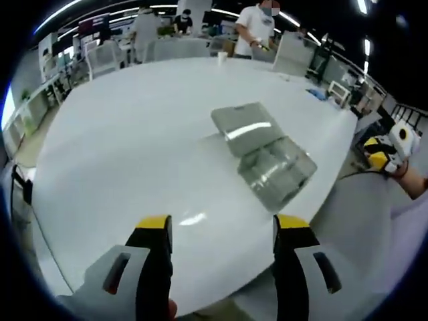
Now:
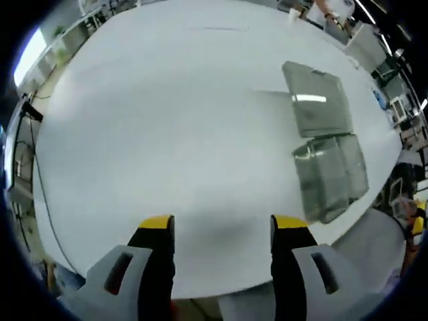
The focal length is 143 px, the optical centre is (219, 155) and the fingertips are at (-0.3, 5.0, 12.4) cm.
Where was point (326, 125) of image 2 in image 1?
[259, 143]
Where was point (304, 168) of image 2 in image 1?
[251, 178]
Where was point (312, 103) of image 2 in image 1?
[242, 134]
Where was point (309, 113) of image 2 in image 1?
[240, 141]
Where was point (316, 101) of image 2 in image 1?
[245, 132]
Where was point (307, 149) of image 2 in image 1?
[246, 164]
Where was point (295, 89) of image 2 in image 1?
[224, 129]
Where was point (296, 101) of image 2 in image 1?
[228, 139]
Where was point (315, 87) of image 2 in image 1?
[241, 119]
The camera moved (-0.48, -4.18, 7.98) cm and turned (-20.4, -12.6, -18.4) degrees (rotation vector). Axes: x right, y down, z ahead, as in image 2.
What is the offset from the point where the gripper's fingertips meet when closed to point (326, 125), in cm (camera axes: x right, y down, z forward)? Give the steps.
Match in image 1: (259, 143)
Lens distortion: too large to triangulate
Depth ≈ 17.7 cm
Right of the camera ≈ 17.1 cm
Down from the camera ≈ -4.9 cm
From the fingertips = (right, down, depth) - fingertips = (17.1, -4.9, 17.7) - (-0.3, 5.0, 12.4) = (17.4, -9.9, 5.3) cm
If I closed now, would that point be between the fingertips? no
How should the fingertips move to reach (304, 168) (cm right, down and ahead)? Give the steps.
Match in image 1: (251, 178)
Lens distortion: too large to triangulate
Depth ≈ 17.6 cm
Right of the camera ≈ 12.0 cm
Down from the camera ≈ 1.8 cm
From the fingertips = (right, down, depth) - fingertips = (12.0, 1.8, 17.6) - (-0.3, 5.0, 12.4) = (12.3, -3.2, 5.2) cm
If I closed now, would that point be between the fingertips? no
